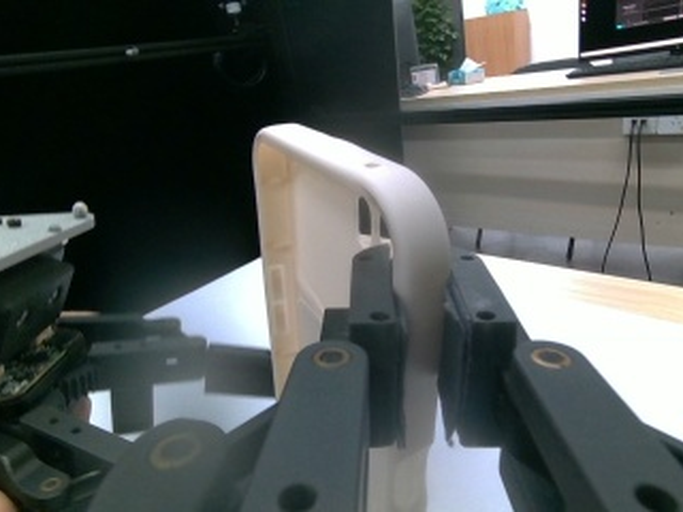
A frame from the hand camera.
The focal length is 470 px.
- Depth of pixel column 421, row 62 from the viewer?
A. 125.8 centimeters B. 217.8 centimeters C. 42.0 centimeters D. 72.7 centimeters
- B. 217.8 centimeters
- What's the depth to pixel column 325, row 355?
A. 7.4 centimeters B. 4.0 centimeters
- A. 7.4 centimeters
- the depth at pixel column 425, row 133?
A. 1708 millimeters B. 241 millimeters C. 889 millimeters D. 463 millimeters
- A. 1708 millimeters
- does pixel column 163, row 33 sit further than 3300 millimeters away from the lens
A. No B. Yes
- A. No
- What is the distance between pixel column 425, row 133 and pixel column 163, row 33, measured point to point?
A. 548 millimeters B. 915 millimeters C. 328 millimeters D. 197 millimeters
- B. 915 millimeters
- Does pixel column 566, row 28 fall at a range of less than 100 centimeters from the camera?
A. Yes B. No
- B. No
